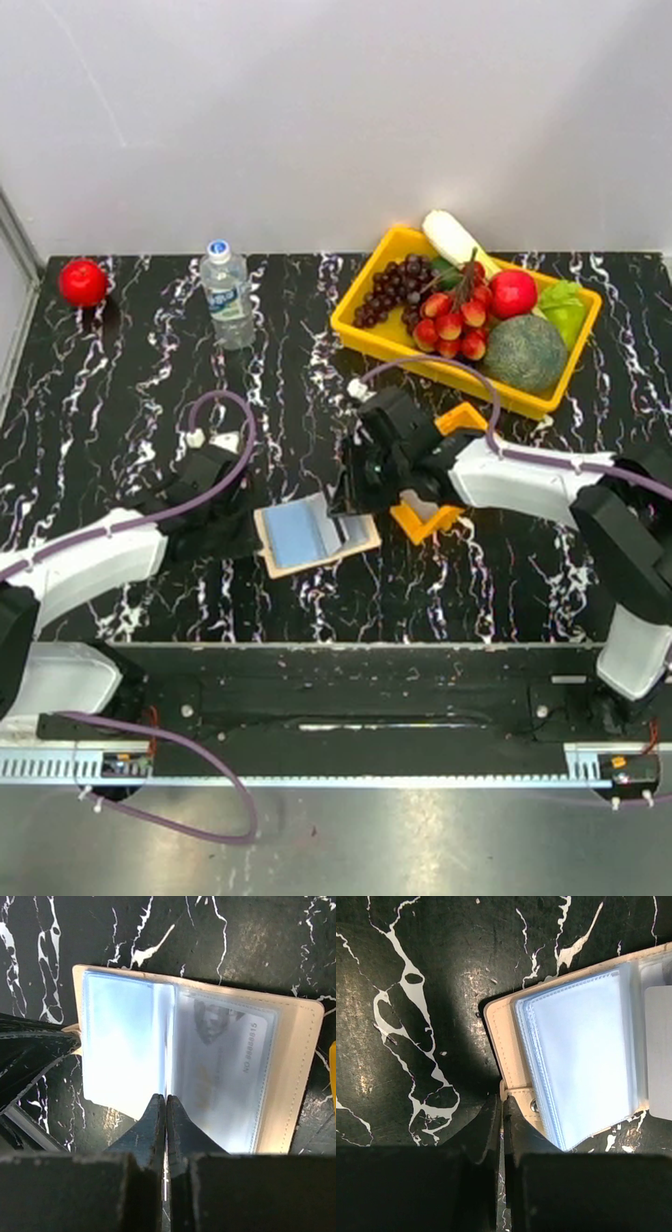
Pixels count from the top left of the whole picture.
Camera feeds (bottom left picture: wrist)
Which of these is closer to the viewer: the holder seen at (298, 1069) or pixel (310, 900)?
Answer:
Pixel (310, 900)
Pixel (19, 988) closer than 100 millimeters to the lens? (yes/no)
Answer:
No
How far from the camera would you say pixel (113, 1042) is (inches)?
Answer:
7.9 inches
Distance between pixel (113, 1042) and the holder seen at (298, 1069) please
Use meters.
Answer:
0.114 meters
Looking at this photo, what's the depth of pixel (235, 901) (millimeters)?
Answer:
142 millimeters
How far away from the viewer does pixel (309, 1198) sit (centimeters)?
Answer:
3.1 centimeters
